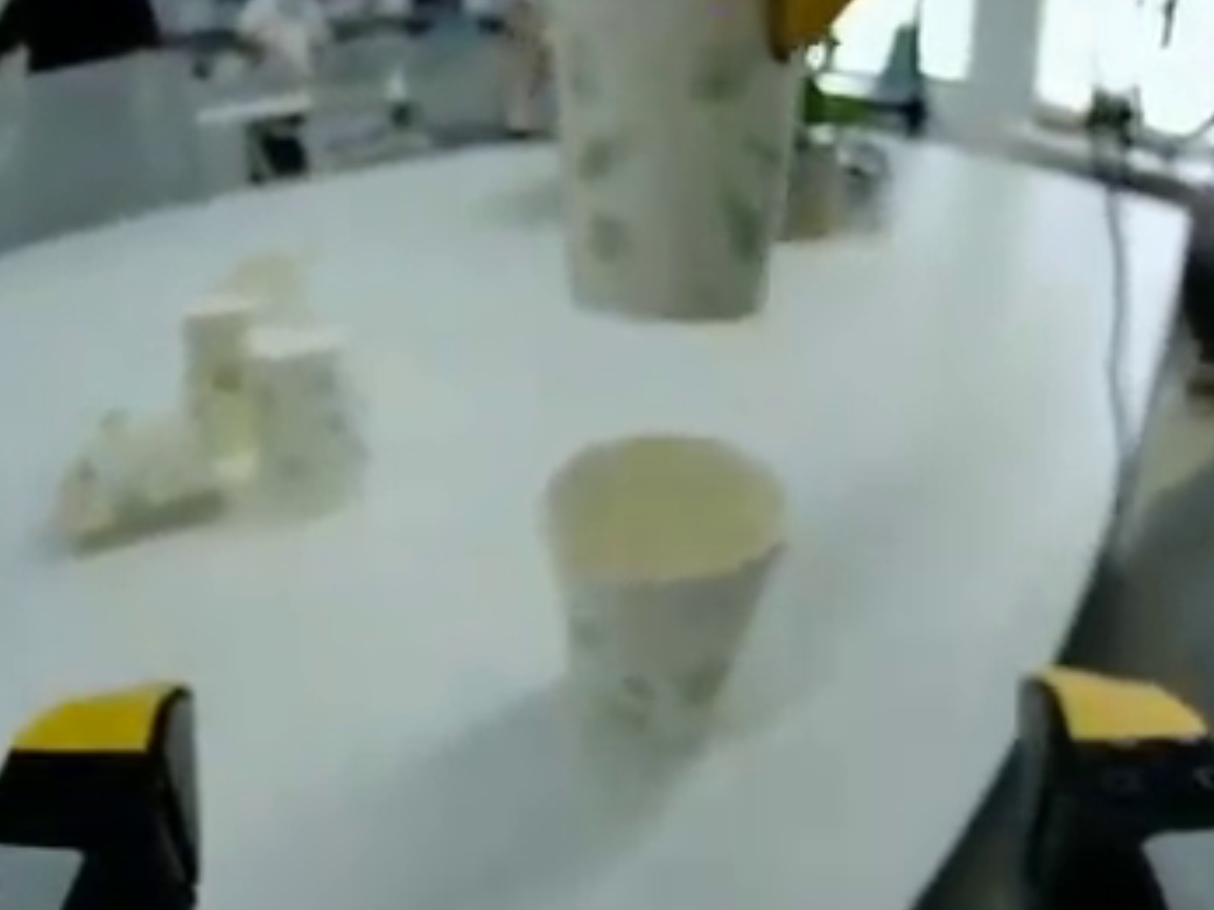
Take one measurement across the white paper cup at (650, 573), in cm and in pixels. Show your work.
Physical span: about 6.4 cm
Opposite edges: (551, 534), (752, 615)
Span in the image = sqrt((752 - 551)^2 + (615 - 534)^2) = 217 px
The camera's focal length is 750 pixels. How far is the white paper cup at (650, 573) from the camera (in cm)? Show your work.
Distance = focal length * physical span / span in the image = 750 * 6.4 / 217 = 22.1 cm
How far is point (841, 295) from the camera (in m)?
0.649
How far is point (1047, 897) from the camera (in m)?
0.063
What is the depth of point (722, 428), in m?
0.429
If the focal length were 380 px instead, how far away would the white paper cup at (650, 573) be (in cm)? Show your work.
Distance = focal length * physical span / span in the image = 380 * 6.4 / 217 = 11.2 cm
